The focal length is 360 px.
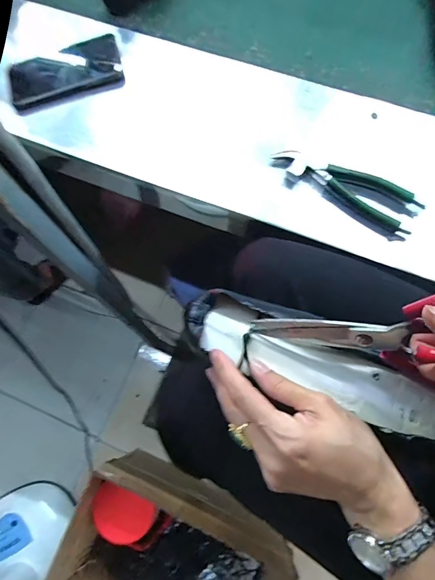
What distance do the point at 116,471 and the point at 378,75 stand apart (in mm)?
883

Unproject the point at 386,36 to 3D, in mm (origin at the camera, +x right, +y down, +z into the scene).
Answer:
(261, -391, 575)

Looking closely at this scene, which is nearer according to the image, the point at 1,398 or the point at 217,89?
the point at 217,89

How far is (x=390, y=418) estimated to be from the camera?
275 mm

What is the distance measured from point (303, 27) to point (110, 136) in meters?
0.377

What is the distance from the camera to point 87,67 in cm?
52.9

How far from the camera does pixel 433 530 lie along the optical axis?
0.765ft

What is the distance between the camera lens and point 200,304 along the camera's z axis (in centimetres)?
30.2

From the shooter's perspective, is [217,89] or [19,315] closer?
[217,89]

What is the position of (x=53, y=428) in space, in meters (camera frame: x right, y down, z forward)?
(-0.523, 0.444, 1.138)

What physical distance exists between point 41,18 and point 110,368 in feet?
3.141

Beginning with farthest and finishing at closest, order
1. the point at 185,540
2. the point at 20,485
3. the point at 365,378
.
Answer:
the point at 20,485
the point at 185,540
the point at 365,378

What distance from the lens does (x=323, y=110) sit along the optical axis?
0.528m

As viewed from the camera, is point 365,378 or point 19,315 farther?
point 19,315

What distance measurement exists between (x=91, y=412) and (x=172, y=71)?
1021mm

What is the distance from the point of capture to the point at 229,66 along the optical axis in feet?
1.771

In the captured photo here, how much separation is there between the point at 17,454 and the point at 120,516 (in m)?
0.501

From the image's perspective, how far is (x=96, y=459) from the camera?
1.067 metres

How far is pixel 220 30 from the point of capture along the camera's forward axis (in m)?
0.603

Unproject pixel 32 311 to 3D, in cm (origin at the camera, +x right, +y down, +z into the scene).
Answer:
(-65.0, 7.7, 126.1)

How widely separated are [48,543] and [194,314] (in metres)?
1.076

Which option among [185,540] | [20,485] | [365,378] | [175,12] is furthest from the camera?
[20,485]

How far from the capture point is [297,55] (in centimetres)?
59.3
